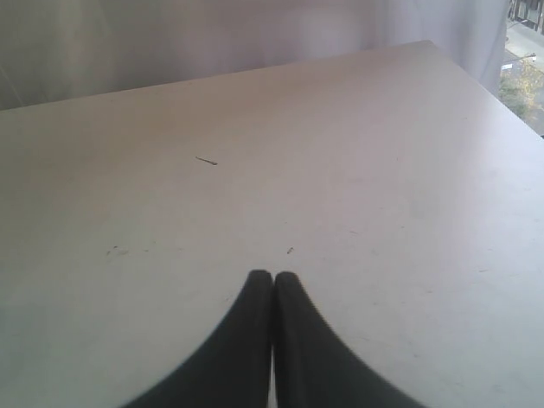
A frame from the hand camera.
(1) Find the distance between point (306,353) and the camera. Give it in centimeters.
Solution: about 7.7 cm
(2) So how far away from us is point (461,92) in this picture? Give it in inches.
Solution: about 20.8 in
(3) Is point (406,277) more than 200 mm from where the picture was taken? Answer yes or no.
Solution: yes
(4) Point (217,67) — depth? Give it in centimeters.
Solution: about 70.2 cm
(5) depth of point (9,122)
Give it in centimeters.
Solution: about 65.8 cm
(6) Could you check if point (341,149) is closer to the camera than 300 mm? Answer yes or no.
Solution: no
